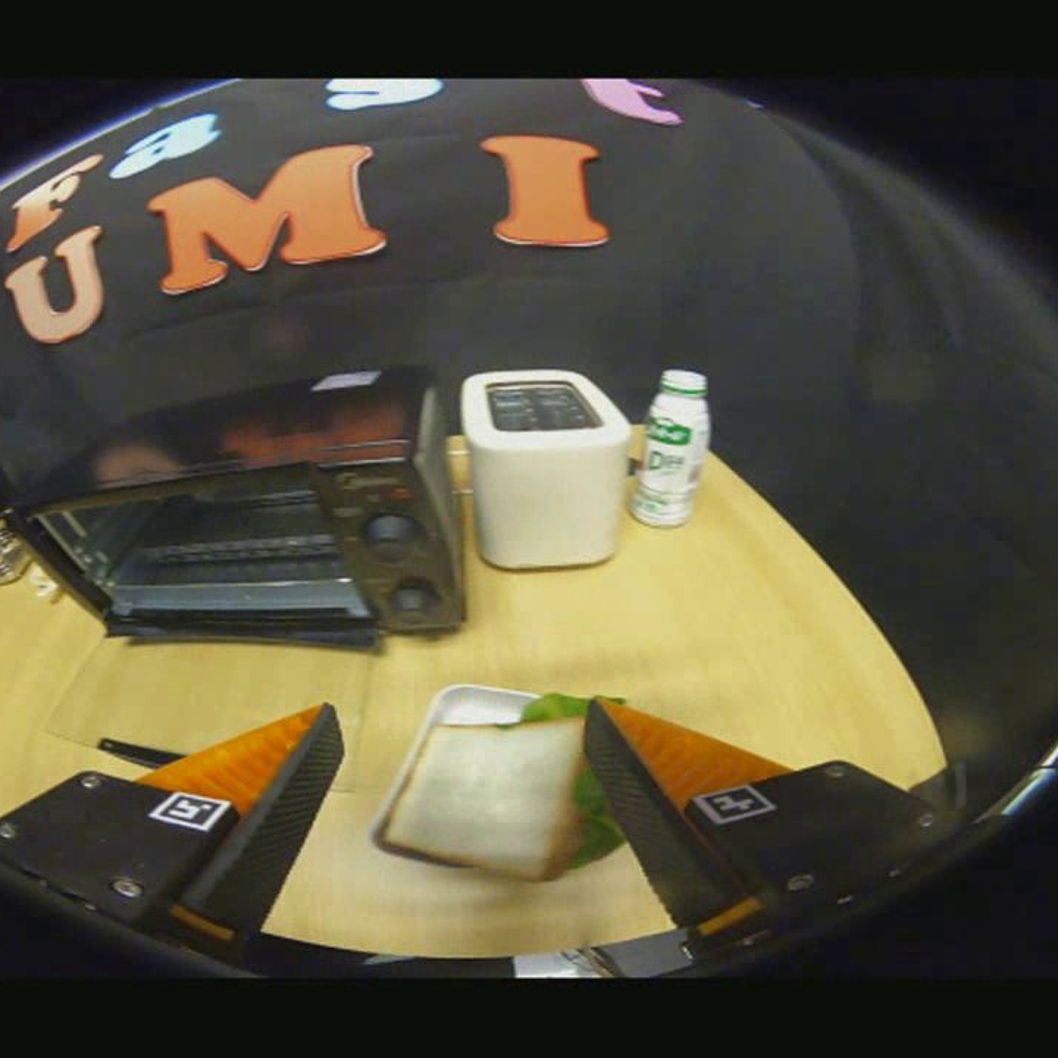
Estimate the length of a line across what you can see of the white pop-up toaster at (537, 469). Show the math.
Real span ≈ 11.9 cm
Opposite edges: (470, 473), (628, 465)
Apparent span = √((628 − 470)² + (473 − 465)²) = 158 px
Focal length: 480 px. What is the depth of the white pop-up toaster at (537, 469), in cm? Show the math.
Distance from the camera = focal length × real span ÷ apparent span = 480 × 11.9 ÷ 158 = 36.2 cm
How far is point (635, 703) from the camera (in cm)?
30.5
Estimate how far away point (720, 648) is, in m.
0.332
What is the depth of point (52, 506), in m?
0.264
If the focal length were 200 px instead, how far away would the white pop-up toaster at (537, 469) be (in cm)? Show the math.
Distance from the camera = focal length × real span ÷ apparent span = 200 × 11.9 ÷ 158 = 15.1 cm
